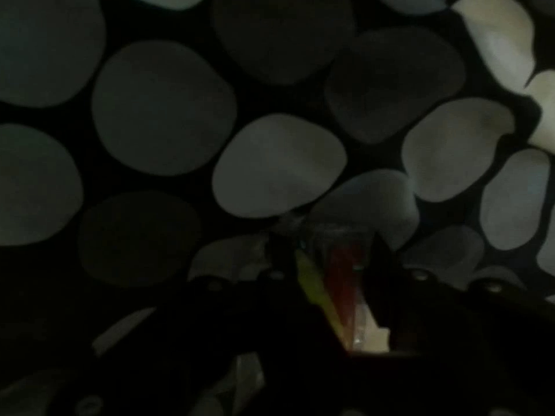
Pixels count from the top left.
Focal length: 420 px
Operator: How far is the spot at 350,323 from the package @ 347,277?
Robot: 0.7 in
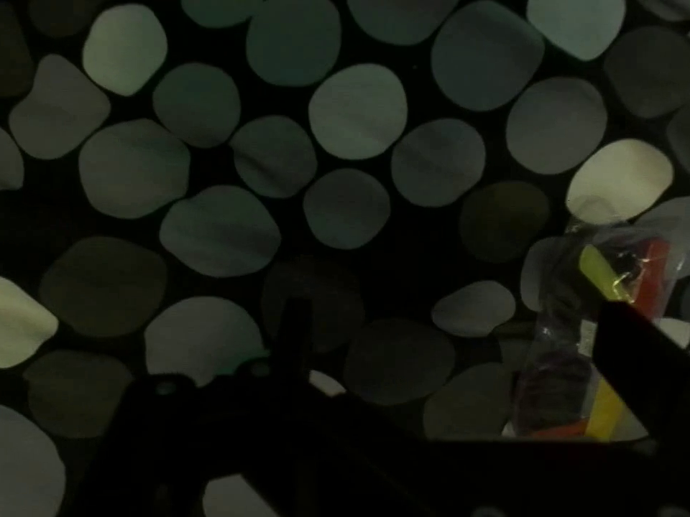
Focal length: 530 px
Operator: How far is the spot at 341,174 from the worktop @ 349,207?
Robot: 0.6 in
